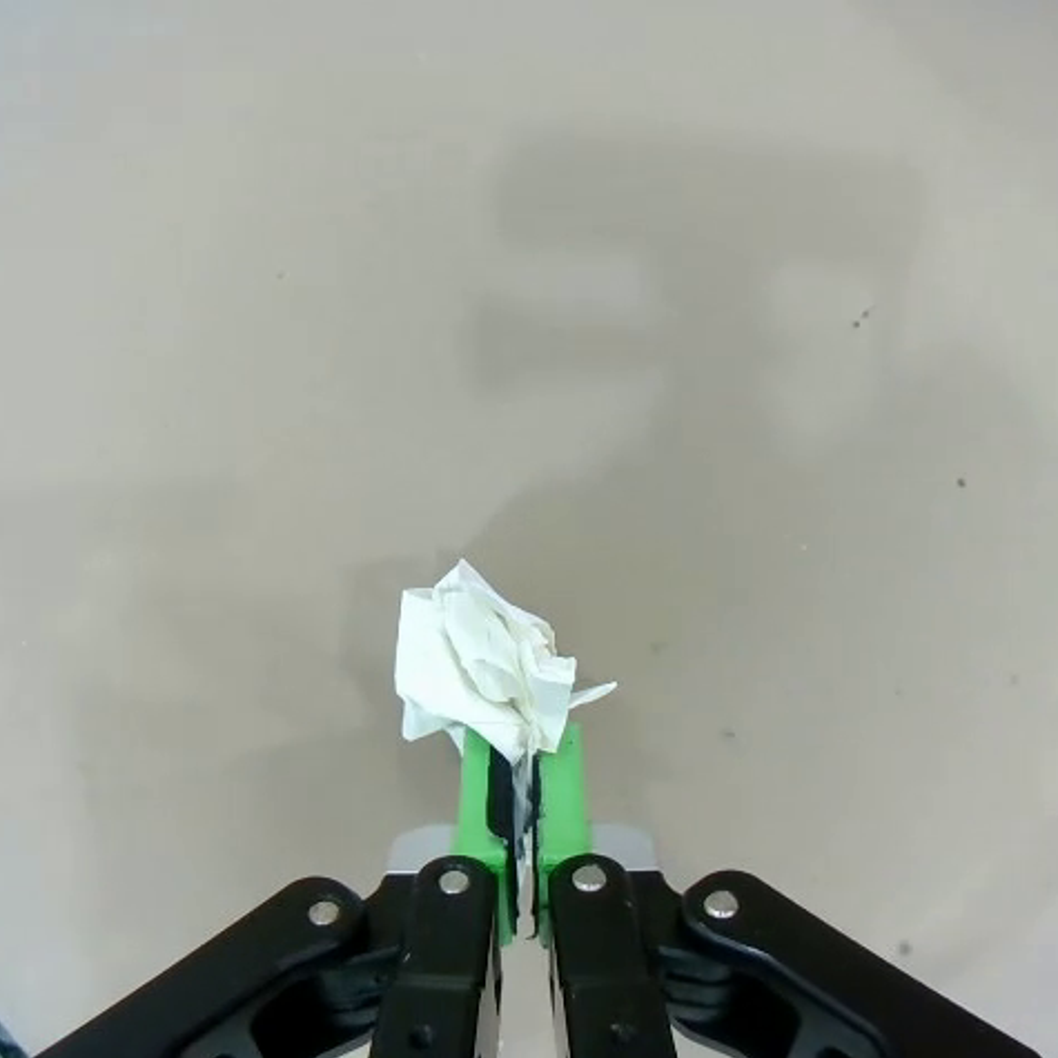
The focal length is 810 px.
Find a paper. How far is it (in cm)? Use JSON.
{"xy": [482, 667], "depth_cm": 13.6}
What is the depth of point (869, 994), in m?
0.076
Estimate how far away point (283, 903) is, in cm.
9.3
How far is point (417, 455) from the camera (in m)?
0.157
